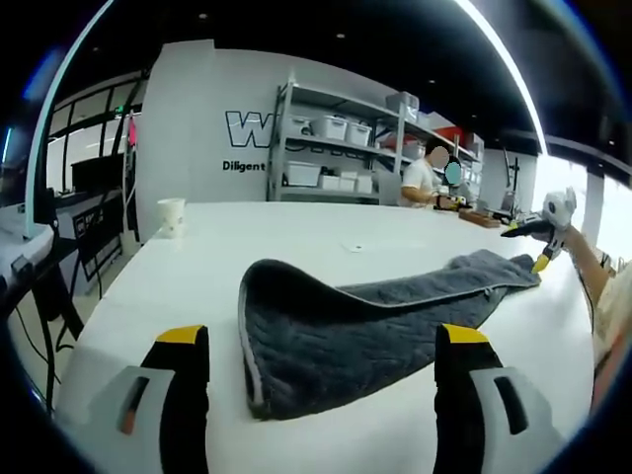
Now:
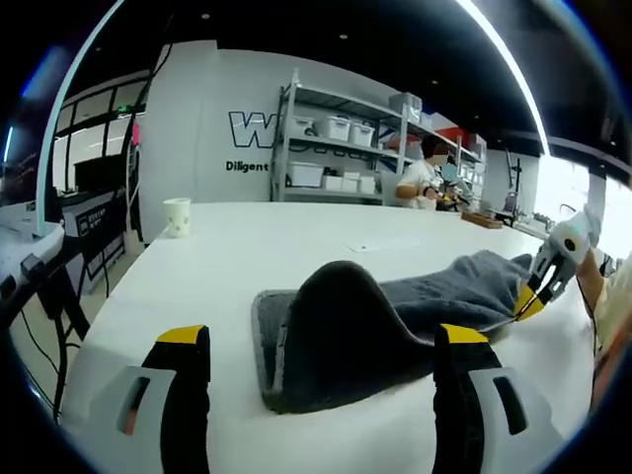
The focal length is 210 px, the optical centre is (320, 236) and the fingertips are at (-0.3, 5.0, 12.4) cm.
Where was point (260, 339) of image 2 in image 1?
[249, 342]
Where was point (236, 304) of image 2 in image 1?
[230, 304]
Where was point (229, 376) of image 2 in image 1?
[224, 378]
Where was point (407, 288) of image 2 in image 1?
[403, 288]
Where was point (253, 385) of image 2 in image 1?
[241, 391]
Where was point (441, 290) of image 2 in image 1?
[438, 290]
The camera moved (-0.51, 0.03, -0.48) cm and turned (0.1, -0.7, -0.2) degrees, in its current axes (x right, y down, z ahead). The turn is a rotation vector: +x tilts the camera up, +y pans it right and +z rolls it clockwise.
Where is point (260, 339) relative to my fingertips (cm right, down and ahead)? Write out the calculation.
Same point in image 1: (249, 342)
Lens distortion: too large to triangulate
Estimated depth: about 17.7 cm
Right of the camera: about -5.7 cm
Down from the camera: about 9.8 cm
From the fingertips = (right, down, depth) - fingertips = (-5.7, 9.8, 17.7) - (-0.3, 5.0, 12.4) = (-5.4, 4.8, 5.3) cm
Is that point where the fingertips would close? no
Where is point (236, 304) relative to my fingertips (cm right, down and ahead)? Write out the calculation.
Same point in image 1: (230, 304)
Lens distortion: small
Without the rotation = (230, 304) rotated by (-0.1, 0.7, 0.2) degrees = (233, 304)
Disparity in x = 233 - 236 = -3 px, too small to triangulate
Estimated depth: about 23.2 cm
Right of the camera: about -10.2 cm
Down from the camera: about 8.3 cm
From the fingertips = (right, down, depth) - fingertips = (-10.2, 8.3, 23.2) - (-0.3, 5.0, 12.4) = (-9.9, 3.3, 10.8) cm
Is that point where the fingertips would close? no
